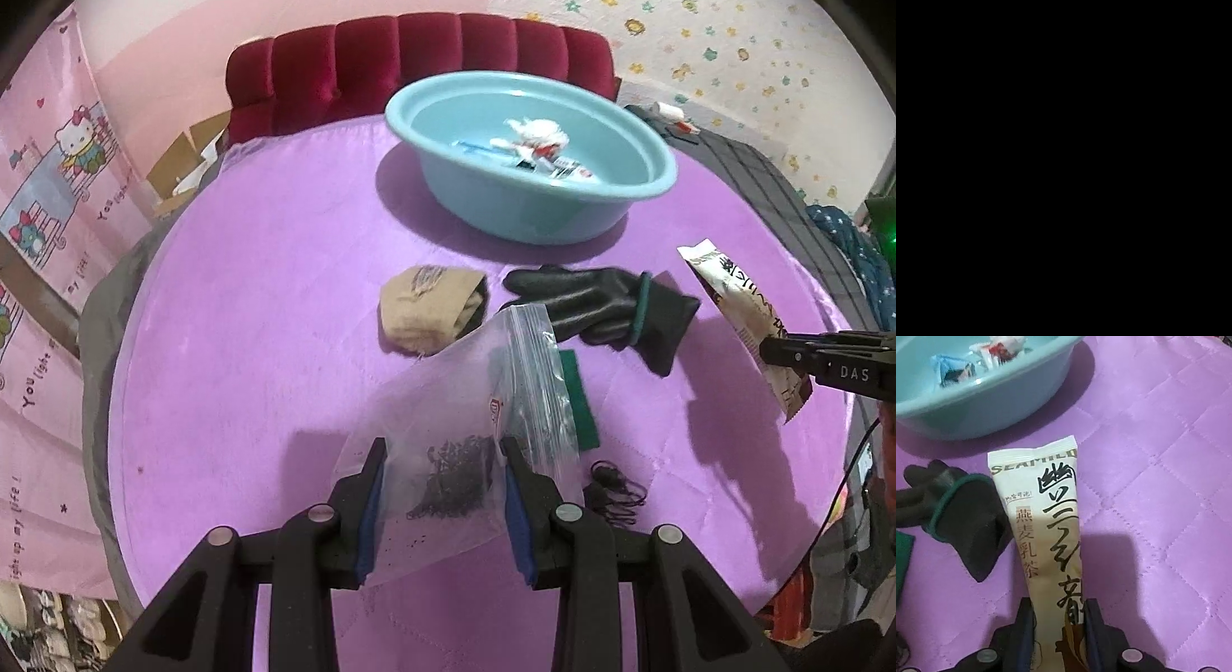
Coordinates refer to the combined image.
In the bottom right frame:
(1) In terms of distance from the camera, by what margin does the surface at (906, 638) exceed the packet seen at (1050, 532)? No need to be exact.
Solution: around 0.05 m
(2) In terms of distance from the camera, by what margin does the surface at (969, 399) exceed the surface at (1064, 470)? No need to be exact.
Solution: around 0.04 m
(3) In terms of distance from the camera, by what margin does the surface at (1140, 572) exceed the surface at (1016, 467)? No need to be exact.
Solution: around 0.03 m
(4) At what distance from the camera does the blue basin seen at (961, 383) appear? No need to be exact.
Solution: around 0.15 m
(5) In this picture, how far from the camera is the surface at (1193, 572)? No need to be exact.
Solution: around 0.18 m
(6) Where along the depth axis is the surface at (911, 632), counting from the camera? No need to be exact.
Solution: around 0.17 m
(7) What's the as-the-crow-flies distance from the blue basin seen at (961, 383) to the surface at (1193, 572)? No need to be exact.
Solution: around 0.21 m
